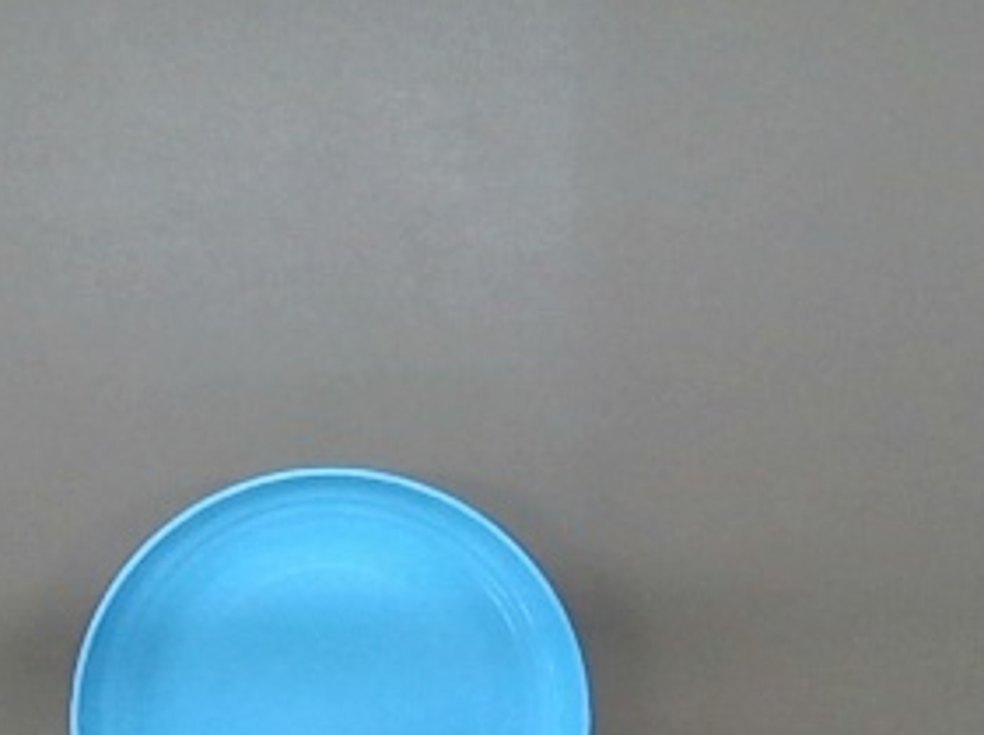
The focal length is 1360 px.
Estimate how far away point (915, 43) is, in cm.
51.4
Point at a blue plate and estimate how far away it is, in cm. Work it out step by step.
Pixel: (327, 680)
Opposite edges: (75, 721), (590, 721)
Span in pixels = 590 - 75 = 515 px
True span ~ 19.6 cm
Depth = focal length * true span / span in pixels = 1360 * 19.6 / 515 = 51.8 cm
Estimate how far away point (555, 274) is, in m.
0.523
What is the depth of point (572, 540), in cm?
53.4
